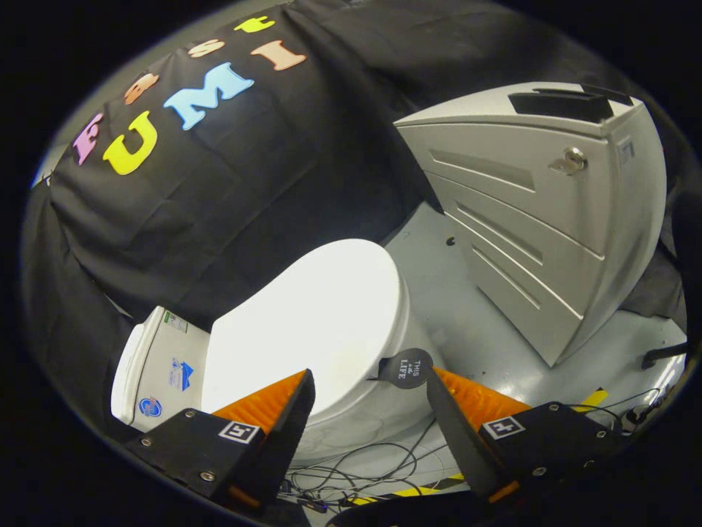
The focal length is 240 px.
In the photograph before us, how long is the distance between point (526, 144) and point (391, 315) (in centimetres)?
22.9

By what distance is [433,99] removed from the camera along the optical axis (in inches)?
27.17

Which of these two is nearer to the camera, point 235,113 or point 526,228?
point 526,228

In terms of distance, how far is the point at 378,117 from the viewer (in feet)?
3.09

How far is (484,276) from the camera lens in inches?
19.89

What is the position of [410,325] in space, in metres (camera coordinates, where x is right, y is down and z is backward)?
(0.068, 0.081, -0.260)

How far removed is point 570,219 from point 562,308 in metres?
0.16

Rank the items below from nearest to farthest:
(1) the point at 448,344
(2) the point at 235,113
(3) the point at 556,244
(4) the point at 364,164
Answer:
(3) the point at 556,244 → (1) the point at 448,344 → (2) the point at 235,113 → (4) the point at 364,164

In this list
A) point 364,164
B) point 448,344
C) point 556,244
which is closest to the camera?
point 556,244

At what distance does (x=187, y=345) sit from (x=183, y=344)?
1.0 centimetres

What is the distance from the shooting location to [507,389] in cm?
39.4

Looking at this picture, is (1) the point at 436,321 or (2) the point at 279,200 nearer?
(1) the point at 436,321

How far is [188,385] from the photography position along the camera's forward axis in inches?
13.00

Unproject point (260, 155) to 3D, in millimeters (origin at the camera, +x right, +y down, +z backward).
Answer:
(-380, -507, -843)

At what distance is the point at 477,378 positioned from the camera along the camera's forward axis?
47.0 centimetres

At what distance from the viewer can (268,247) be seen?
3.318ft

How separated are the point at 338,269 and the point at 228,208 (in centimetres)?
76.7

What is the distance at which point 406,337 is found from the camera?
24.8 centimetres

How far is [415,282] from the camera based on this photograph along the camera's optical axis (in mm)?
832

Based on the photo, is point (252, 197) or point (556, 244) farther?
point (252, 197)

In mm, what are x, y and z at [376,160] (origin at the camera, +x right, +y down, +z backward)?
(109, -564, -1043)

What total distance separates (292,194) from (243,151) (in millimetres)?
311

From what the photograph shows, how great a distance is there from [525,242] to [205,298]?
1.19m
